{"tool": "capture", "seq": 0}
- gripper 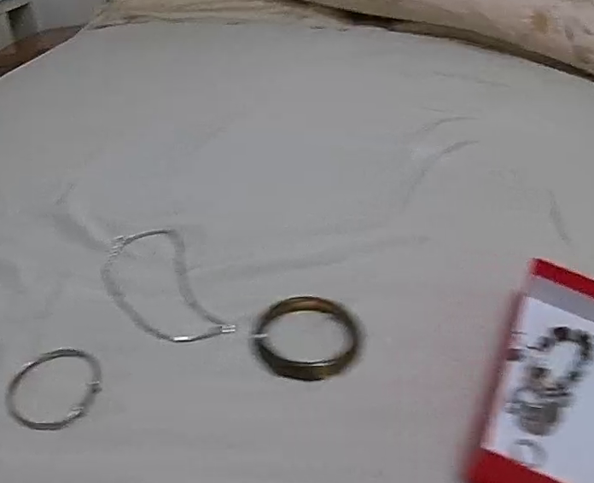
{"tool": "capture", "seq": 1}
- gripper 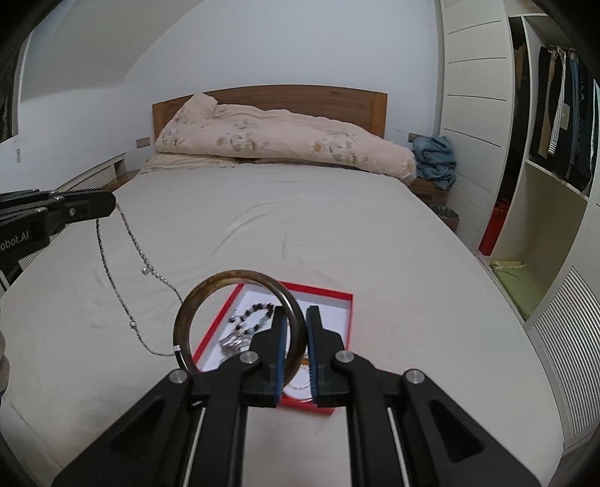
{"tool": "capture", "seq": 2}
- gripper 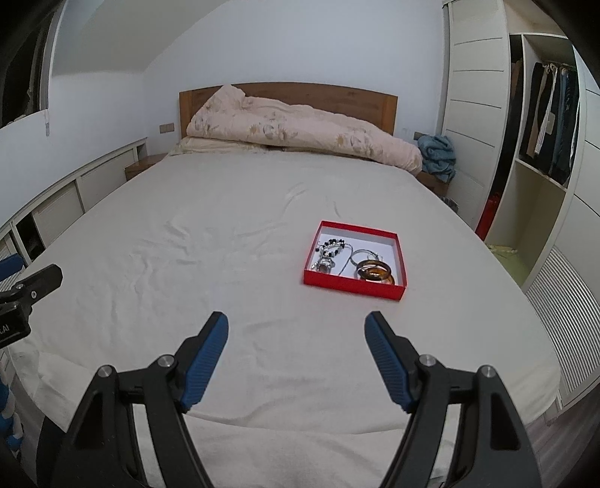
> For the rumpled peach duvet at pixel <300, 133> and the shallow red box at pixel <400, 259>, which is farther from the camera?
The rumpled peach duvet.
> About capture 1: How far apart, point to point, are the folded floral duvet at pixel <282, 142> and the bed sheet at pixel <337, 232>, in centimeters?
About 76.0 cm.
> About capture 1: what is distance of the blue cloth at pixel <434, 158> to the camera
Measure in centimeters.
About 124.8 cm.
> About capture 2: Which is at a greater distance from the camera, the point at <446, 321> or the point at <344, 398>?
The point at <446, 321>.
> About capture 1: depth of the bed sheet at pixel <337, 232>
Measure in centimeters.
About 61.9 cm.
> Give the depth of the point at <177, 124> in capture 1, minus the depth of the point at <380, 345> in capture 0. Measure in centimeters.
83.9 cm.
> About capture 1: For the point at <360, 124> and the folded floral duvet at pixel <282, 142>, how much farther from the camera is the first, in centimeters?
About 29.4 cm.
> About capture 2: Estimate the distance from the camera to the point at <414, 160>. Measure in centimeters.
About 126.8 cm.
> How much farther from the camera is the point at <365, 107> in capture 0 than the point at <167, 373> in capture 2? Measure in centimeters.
67.8 cm.
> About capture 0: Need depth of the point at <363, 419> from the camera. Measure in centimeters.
About 30.4 cm.
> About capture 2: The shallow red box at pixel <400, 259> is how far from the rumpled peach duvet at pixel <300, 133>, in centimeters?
About 111.4 cm.
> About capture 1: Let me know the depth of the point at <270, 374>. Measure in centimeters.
About 7.1 cm.
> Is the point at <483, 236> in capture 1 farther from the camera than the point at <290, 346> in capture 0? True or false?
True.
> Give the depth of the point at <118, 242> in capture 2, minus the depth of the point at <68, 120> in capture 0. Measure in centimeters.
-21.4 cm.
